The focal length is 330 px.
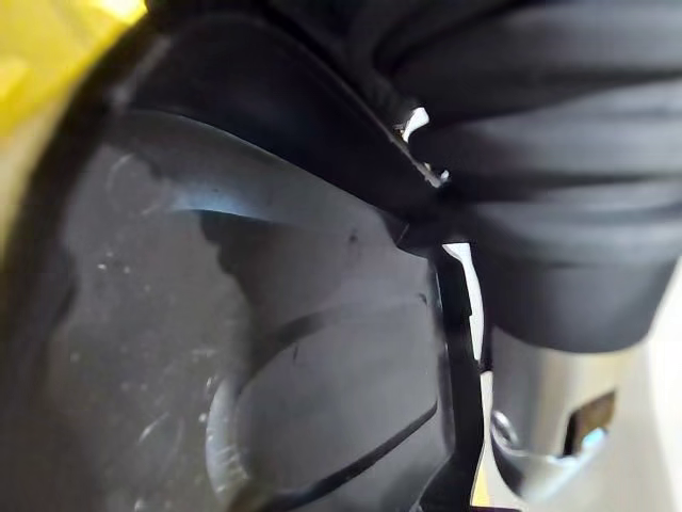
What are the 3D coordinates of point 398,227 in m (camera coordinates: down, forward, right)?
(-0.022, 0.152, 0.023)

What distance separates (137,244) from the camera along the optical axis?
0.105 metres

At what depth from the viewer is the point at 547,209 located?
3.07 inches

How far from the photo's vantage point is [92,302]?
0.312ft

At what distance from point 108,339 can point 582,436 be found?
0.410ft

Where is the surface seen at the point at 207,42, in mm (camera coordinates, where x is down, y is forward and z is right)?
(-43, 62, -26)

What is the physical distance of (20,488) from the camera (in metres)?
0.069

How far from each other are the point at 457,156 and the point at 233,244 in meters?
0.068

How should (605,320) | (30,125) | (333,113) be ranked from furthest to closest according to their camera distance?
(333,113), (605,320), (30,125)

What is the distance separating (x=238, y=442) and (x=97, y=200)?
0.270ft

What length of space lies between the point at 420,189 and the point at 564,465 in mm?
99

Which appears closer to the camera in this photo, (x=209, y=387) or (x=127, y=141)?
(x=127, y=141)

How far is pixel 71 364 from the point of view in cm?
8.9

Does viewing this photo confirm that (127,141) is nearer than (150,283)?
Yes

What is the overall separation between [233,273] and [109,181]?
4.2cm

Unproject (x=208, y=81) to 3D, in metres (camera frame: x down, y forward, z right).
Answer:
(-0.046, 0.079, -0.033)

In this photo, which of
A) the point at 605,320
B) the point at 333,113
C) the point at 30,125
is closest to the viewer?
the point at 30,125

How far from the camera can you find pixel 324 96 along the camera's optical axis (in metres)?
0.095

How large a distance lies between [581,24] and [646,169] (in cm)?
3.9

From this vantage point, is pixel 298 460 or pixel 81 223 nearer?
pixel 81 223

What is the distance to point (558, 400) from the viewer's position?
0.270 feet

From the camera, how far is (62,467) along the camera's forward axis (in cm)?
8.3

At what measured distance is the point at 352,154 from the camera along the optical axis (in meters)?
0.114
